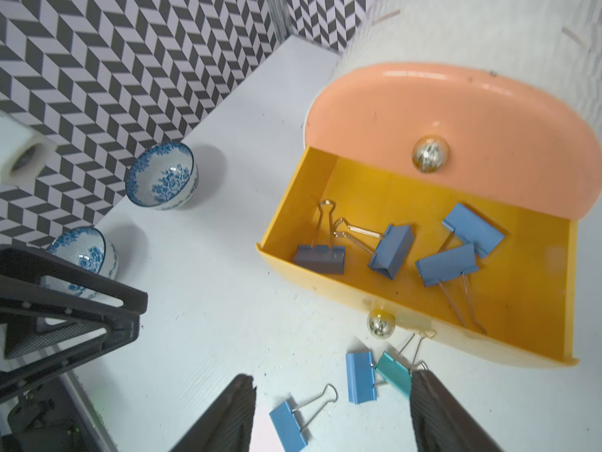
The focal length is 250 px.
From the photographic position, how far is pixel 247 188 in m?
0.439

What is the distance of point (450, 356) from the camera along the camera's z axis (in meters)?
0.295

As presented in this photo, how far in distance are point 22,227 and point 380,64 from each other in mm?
600

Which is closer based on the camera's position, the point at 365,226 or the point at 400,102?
the point at 400,102

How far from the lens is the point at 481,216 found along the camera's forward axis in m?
0.266

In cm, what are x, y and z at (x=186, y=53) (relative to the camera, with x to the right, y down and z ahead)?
(-21.6, -30.5, 49.6)

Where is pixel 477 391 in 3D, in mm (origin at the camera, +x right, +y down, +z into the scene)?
(202, 176, 277)

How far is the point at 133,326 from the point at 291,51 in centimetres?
60.7

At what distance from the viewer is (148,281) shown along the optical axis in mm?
401

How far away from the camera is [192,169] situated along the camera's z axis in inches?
15.78

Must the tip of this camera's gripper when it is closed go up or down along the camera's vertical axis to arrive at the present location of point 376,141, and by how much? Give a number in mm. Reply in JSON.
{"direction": "up", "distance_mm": 112}

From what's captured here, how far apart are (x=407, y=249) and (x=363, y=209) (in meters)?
0.066

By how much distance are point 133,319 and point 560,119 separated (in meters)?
0.250

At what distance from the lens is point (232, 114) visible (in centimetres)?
51.8

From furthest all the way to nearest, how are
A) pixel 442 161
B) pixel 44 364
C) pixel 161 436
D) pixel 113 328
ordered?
pixel 161 436 → pixel 442 161 → pixel 113 328 → pixel 44 364

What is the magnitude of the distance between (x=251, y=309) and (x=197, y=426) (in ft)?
0.987

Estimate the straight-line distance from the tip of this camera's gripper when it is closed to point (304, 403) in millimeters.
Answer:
254

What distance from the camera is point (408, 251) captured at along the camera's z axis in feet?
0.907

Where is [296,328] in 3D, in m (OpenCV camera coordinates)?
(-0.004, 0.129, 0.337)

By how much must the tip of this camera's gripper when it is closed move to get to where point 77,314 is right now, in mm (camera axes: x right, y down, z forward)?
(-122, -11, 39)

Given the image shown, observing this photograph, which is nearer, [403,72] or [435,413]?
[435,413]

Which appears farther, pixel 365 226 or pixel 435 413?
pixel 365 226

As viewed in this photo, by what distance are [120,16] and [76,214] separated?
32.4 centimetres

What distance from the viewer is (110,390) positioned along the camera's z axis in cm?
34.5

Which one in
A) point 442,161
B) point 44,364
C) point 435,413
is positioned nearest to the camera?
point 435,413

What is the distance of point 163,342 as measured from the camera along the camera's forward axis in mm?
359

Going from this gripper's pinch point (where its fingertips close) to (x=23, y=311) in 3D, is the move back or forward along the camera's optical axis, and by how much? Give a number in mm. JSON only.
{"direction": "forward", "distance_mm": 23}
